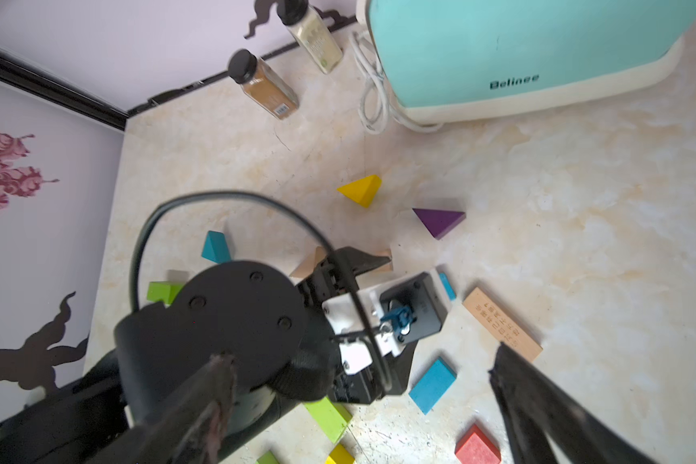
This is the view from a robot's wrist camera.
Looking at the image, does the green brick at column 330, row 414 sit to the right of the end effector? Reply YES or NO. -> NO
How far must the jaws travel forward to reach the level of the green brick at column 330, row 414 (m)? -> 0.125 meters
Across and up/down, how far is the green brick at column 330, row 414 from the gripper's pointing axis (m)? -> 0.041 meters left and 0.253 meters down
